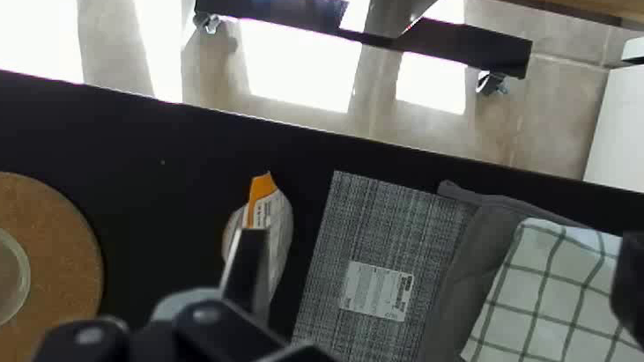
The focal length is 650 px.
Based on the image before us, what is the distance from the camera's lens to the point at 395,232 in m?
0.577

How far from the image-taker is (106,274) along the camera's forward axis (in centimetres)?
57.4

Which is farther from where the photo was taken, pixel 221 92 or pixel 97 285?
pixel 221 92

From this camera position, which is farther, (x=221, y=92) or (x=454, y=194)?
(x=221, y=92)

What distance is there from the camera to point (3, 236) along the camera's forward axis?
55.5cm

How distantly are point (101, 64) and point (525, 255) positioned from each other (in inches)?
45.24

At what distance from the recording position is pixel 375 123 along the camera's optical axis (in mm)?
1461

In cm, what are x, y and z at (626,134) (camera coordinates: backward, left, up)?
(-129.5, -60.8, 9.3)

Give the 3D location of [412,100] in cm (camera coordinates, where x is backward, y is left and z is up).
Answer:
(-145.8, -20.4, 18.1)

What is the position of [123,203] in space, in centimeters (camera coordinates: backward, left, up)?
(-56.8, 17.5, -1.9)

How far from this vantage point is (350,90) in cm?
145.3

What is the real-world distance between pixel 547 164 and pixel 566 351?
98.4cm

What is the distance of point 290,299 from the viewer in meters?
0.582

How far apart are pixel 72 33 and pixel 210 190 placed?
3.369ft

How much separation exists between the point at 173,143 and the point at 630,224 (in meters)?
0.413

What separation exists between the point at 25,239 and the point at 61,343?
0.508m

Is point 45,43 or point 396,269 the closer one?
point 396,269

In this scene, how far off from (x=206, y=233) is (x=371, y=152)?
16.3cm

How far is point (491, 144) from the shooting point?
1.472m

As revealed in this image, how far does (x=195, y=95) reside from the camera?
1.445 metres

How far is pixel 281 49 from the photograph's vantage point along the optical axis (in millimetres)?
1440
